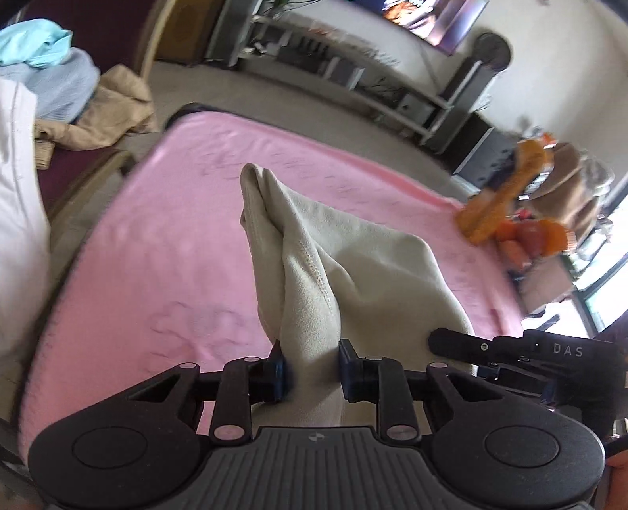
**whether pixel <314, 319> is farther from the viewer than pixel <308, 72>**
No

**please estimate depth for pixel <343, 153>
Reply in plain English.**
I'd estimate 52.5 cm.

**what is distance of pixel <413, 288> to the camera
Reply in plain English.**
Roughly 19.2 cm from the viewpoint.

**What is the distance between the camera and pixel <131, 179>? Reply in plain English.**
I'd estimate 28.5 cm.

